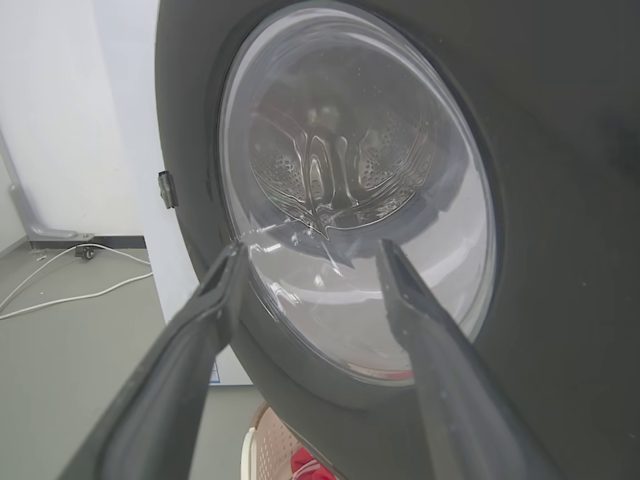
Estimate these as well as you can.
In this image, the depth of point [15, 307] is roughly eighty-nine centimetres.
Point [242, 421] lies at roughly sixty-two centimetres from the camera.
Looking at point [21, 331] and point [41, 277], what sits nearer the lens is point [21, 331].
